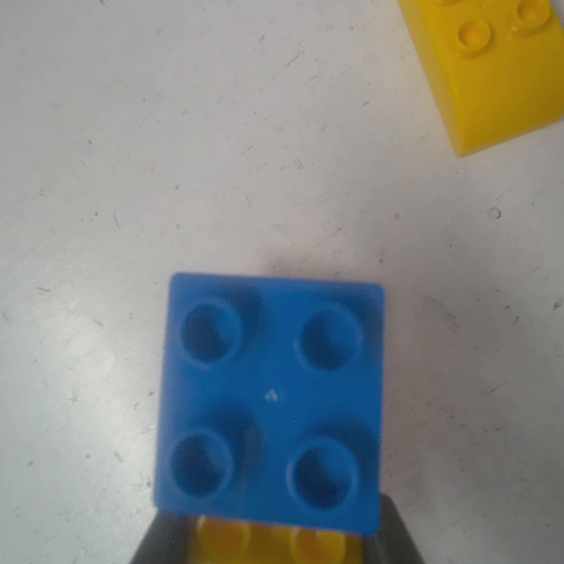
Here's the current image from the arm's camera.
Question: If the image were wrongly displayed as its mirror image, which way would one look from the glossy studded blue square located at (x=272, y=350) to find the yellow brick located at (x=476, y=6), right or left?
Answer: Left.

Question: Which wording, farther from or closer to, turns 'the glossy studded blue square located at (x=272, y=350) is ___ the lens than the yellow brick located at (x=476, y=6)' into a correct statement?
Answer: Closer to.

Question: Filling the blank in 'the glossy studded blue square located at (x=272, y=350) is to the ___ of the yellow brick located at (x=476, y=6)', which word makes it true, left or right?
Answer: Left.

